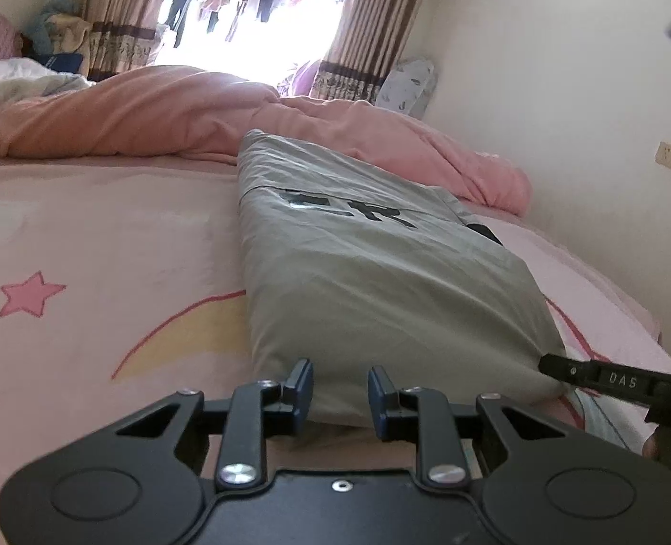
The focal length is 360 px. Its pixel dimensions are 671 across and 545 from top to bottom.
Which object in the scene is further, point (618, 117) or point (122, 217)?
point (618, 117)

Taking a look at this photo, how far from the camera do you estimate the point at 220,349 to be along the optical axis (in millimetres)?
203

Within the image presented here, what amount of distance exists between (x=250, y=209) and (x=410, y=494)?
9.54 inches

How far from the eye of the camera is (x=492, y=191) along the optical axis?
0.89 metres

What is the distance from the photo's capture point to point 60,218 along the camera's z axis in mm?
272

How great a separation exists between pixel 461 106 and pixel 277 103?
1.68 metres

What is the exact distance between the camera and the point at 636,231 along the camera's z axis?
98.6 centimetres

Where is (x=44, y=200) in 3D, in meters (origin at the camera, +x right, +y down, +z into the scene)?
(-0.328, -0.084, 0.291)

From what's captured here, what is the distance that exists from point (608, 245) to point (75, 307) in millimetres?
1570

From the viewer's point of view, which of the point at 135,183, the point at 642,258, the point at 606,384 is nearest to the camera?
the point at 606,384

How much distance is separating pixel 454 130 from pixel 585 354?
203.4cm

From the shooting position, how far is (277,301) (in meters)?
0.18

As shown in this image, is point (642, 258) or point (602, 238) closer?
point (642, 258)

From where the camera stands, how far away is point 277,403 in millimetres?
102

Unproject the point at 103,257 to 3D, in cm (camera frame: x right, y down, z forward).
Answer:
(-18.9, -1.3, 24.3)

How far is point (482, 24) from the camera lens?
5.671 feet

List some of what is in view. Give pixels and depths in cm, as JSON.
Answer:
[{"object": "folded grey garment", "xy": [384, 280], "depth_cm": 21.3}, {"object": "bed", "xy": [74, 242], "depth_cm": 24.7}, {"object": "rumpled pink duvet", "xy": [155, 114], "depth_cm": 51.9}]

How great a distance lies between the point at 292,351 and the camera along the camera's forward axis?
158 mm
